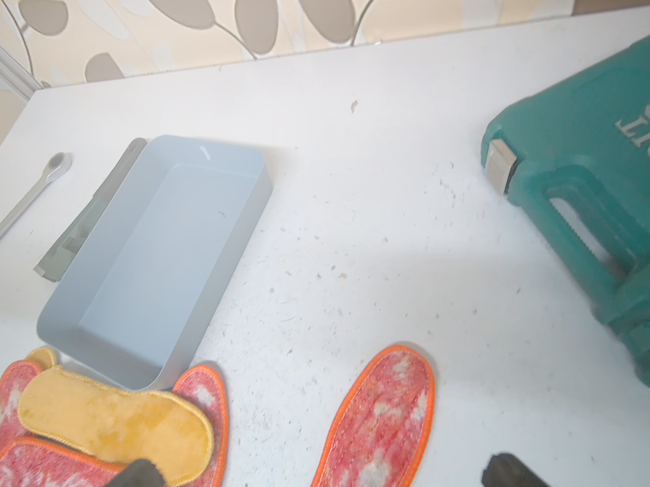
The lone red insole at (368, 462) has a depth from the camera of 263 millimetres.
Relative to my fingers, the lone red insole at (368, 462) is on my right.
